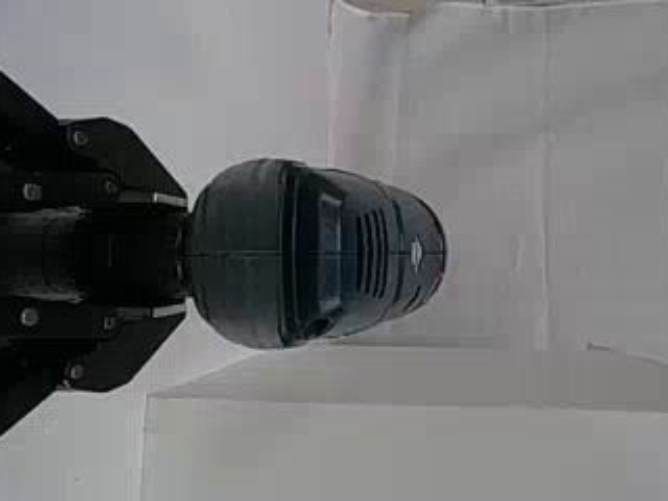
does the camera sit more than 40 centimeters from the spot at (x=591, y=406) No.
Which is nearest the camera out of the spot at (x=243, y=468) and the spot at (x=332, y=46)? The spot at (x=243, y=468).
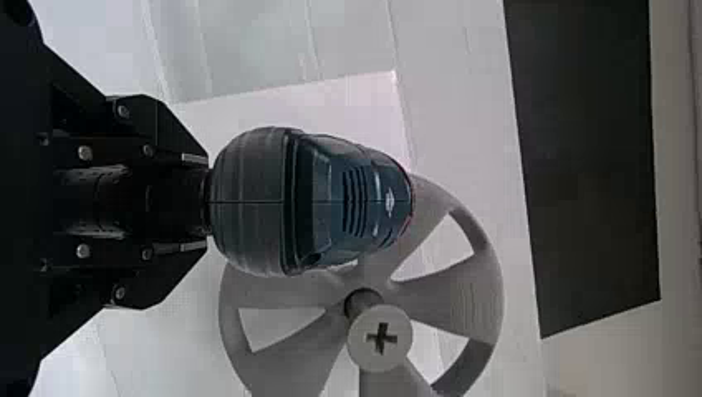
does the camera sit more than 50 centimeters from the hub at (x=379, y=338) No.
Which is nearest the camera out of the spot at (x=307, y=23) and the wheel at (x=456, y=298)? The wheel at (x=456, y=298).
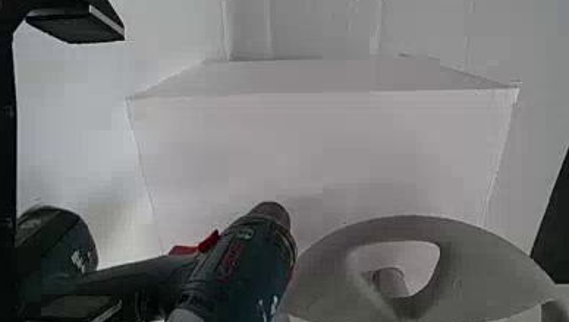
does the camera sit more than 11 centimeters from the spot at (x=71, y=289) Yes.
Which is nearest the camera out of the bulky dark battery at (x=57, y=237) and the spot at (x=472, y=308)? The bulky dark battery at (x=57, y=237).
